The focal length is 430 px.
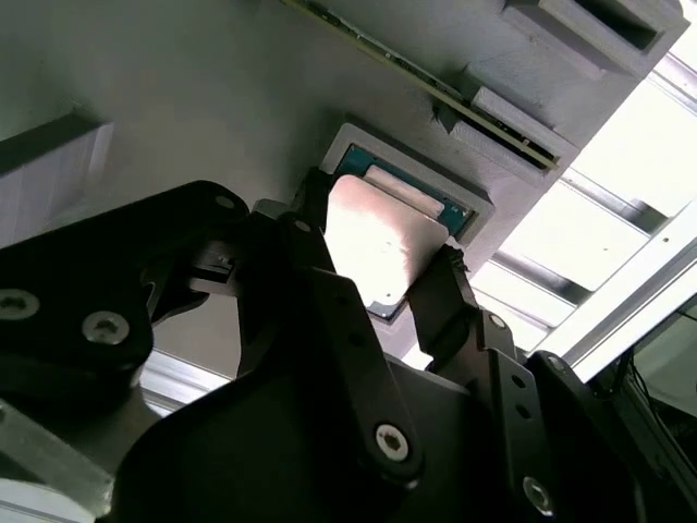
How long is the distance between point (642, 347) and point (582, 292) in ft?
3.80

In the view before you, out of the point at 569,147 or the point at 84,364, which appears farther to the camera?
the point at 569,147

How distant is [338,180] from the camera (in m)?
0.13

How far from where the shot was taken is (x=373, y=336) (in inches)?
3.23

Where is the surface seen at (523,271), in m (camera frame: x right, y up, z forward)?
(0.073, -0.005, 0.178)

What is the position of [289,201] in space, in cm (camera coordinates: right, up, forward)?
(-2.1, 2.1, 15.7)

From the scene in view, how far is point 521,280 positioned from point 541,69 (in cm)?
8.4

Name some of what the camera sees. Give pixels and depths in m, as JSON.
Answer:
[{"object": "cpu", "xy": [387, 245], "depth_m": 0.145}]

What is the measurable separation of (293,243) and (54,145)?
81mm

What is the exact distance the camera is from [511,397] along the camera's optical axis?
8.5 centimetres

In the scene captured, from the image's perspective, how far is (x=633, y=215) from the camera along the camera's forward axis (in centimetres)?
16.3

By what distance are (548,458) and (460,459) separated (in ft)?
0.05

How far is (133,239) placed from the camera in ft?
0.27

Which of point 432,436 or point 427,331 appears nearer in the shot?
point 432,436

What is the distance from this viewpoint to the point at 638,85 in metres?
0.13

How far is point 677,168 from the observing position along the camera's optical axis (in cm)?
15.2

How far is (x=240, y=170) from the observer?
15.2cm

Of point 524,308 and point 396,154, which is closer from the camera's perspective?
point 396,154
